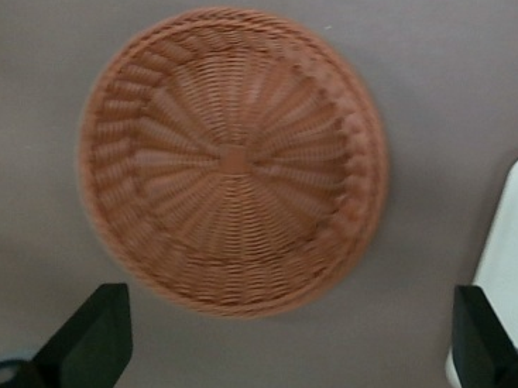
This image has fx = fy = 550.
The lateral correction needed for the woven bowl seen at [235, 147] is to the left.
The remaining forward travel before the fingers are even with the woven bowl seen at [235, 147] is 383 mm.
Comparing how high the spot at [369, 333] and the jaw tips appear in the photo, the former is lower.
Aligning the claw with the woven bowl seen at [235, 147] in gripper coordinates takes 88 mm left and 43 mm down.
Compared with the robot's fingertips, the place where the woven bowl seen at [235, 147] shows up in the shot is higher.
